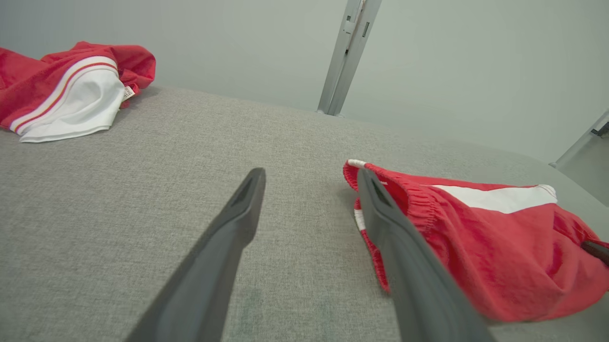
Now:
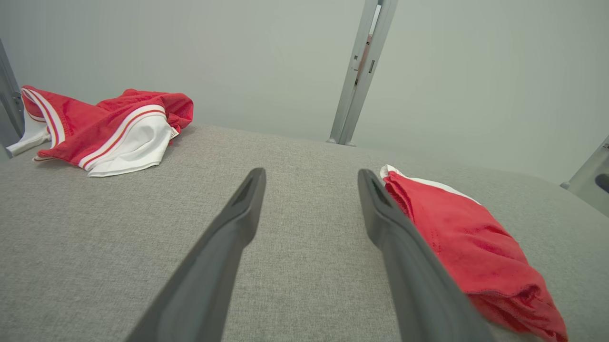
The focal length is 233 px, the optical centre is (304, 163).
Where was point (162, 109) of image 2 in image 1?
[111, 62]
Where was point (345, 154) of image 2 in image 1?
[332, 124]
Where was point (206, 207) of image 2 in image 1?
[161, 180]
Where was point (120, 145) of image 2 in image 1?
[60, 105]
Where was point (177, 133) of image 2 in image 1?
[133, 93]
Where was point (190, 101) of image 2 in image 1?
[151, 57]
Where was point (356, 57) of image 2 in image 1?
[349, 17]
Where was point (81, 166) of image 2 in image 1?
[12, 130]
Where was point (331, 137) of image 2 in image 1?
[319, 107]
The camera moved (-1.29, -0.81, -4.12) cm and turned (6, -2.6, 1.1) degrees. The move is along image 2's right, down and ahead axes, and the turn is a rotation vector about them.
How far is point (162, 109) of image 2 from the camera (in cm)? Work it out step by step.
In image 1: (111, 62)
Lens distortion: too large to triangulate
Depth ≈ 31.3 cm
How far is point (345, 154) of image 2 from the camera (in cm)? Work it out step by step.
In image 1: (332, 124)
Lens distortion: small
Corrected for the turn = (332, 124) rotated by (-6, 2.6, -1.1) degrees = (342, 148)
Disparity in y = 148 − 154 = -6 px, too small to triangulate
Depth ≈ 42.2 cm
